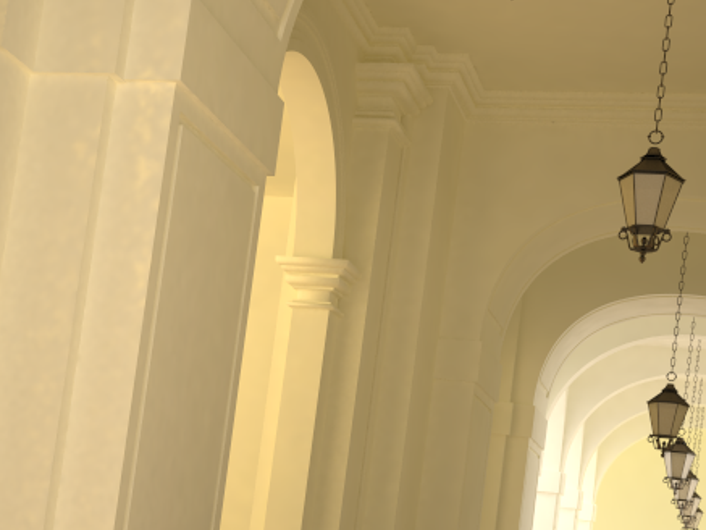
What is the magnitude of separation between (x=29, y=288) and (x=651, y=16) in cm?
795

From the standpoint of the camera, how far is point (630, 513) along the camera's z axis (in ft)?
131

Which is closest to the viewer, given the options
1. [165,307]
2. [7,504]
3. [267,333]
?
[7,504]

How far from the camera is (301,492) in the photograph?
41.4 feet

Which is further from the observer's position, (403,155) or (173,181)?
(403,155)

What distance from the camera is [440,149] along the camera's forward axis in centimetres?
1429

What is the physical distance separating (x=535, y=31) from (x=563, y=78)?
118cm

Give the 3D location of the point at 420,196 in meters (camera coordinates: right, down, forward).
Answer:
(0.66, -0.66, 14.23)

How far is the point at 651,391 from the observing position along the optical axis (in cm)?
3139

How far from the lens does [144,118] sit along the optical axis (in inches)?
262

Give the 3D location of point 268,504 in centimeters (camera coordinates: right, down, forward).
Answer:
(-76, 217, 1267)

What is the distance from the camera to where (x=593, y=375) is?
27.9 meters

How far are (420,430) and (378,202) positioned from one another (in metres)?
2.44

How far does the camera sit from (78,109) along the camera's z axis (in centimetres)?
665

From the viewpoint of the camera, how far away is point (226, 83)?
284 inches

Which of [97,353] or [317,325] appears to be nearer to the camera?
[97,353]

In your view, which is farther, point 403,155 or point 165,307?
point 403,155

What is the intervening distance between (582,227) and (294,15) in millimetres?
7930

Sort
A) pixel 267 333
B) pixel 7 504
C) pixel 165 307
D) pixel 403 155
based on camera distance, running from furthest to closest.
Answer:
pixel 267 333 > pixel 403 155 > pixel 165 307 > pixel 7 504

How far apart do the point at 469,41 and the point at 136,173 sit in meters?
7.79

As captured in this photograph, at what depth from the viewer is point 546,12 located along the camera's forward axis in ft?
42.9

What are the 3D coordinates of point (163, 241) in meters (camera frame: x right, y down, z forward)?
(-0.89, -0.11, 6.66)

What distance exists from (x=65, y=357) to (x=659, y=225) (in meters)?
5.85
